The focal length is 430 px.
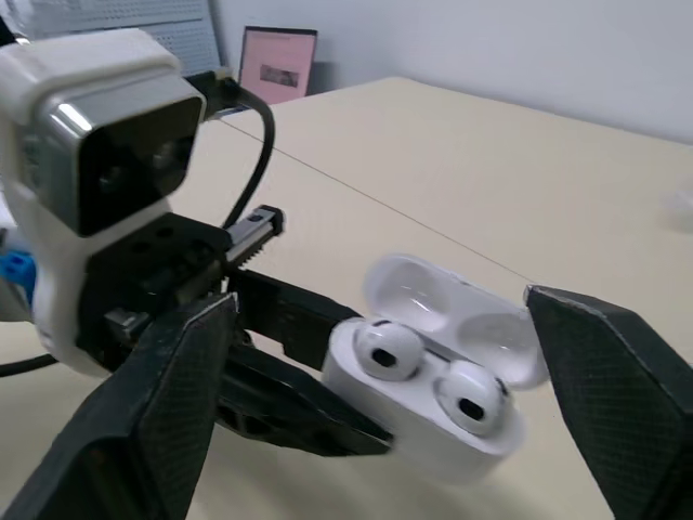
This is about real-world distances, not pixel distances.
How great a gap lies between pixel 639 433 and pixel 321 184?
0.433 meters

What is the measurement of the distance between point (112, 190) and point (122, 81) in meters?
0.028

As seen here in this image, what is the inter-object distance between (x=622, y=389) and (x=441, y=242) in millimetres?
313

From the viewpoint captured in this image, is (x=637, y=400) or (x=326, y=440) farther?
(x=326, y=440)

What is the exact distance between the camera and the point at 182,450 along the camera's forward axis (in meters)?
0.070

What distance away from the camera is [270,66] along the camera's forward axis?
39.20 inches

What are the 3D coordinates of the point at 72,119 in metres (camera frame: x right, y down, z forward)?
(-0.062, -0.032, 0.093)

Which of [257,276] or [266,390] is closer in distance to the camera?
[266,390]

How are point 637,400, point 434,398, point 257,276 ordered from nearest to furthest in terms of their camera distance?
point 637,400
point 434,398
point 257,276

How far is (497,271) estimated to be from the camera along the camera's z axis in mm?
339

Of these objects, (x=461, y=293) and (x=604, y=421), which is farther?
(x=461, y=293)

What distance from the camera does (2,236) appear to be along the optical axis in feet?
0.478

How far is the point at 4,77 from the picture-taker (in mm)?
91

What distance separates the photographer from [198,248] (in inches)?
5.65

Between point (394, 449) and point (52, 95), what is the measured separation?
0.117m

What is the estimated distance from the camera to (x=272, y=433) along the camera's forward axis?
0.379 ft

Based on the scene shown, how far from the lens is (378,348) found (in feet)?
0.351

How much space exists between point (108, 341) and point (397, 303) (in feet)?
0.284

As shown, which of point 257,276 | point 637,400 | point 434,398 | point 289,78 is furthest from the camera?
point 289,78

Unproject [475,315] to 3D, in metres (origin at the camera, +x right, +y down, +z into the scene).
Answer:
(0.035, 0.015, 0.118)

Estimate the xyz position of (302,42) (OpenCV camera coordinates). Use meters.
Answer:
(-0.104, -0.486, 0.929)

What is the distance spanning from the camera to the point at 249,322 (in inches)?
6.40

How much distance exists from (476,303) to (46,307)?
12.4cm
